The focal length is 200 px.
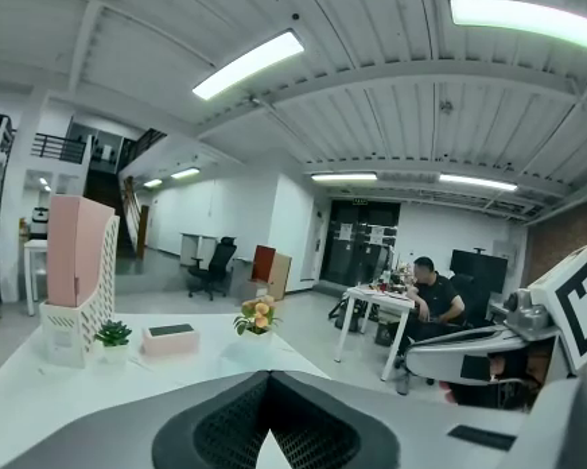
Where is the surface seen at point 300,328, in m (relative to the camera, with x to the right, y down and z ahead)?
(0.118, 1.230, 2.498)

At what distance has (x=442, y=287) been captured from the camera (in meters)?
1.730

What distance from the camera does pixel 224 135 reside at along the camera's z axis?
3.304 metres

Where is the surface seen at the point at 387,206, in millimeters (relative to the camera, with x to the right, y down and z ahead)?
(2176, -680, 4664)

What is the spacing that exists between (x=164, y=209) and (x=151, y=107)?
273.8cm

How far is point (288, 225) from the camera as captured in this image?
12.937ft

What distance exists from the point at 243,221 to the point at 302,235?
4.164 feet

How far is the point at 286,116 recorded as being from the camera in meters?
2.783

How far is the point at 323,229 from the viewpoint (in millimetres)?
4998

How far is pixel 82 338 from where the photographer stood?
0.738 feet

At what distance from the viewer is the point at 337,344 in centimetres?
216.8

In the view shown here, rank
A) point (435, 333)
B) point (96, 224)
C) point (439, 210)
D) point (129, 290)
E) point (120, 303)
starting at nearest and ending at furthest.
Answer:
point (96, 224)
point (435, 333)
point (120, 303)
point (129, 290)
point (439, 210)

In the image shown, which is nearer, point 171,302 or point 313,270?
point 171,302

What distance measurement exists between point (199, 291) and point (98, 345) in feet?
10.416

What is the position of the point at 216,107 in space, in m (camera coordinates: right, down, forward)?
(-1.036, -1.852, 2.609)

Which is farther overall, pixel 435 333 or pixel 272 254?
pixel 272 254

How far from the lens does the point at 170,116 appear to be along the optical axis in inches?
105.81

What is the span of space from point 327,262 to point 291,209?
1.781 m

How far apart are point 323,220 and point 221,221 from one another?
2402mm

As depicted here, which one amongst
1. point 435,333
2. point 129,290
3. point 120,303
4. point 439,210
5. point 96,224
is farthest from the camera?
point 439,210

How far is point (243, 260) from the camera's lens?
3.353 m

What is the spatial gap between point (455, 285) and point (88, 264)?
250.8 cm
